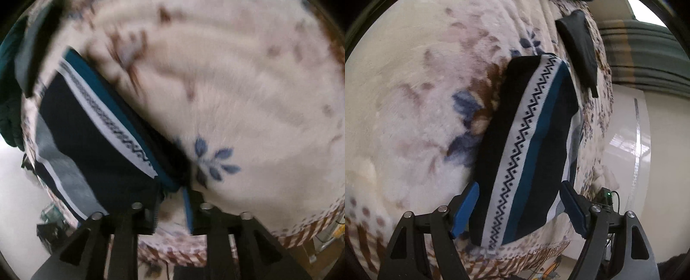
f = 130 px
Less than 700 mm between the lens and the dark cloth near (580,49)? yes
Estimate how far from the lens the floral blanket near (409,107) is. 75 mm or so.
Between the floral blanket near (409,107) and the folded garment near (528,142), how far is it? My estimate is 110 mm.
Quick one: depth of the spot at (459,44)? Depth: 93 mm.
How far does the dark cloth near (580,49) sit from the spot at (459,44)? 339 mm or so.
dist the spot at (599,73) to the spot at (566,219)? The distance is about 715 mm.
